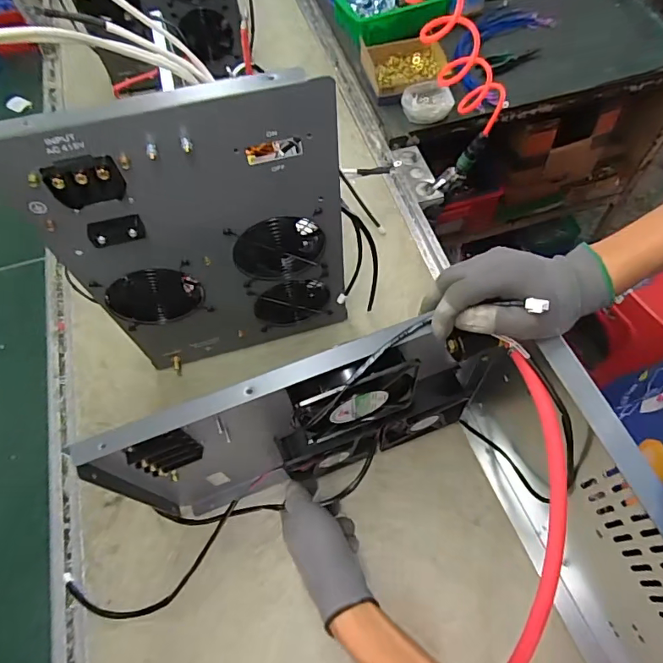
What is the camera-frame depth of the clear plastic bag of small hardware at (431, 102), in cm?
100.4
